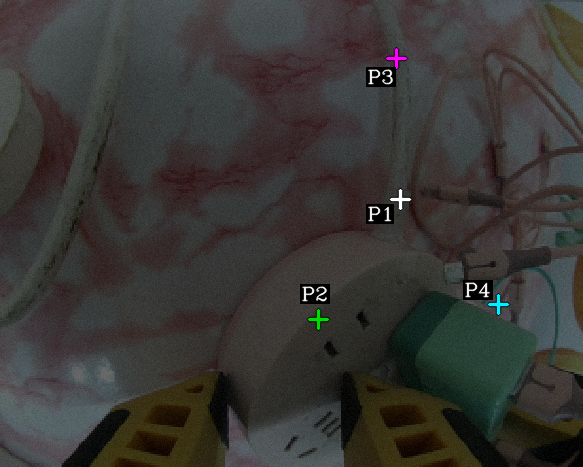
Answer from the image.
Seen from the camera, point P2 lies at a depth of 76 mm.
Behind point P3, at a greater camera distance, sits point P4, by 120 mm.
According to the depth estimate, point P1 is 100 mm from the camera.
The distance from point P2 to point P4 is 239 mm.
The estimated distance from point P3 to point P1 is 57 mm.
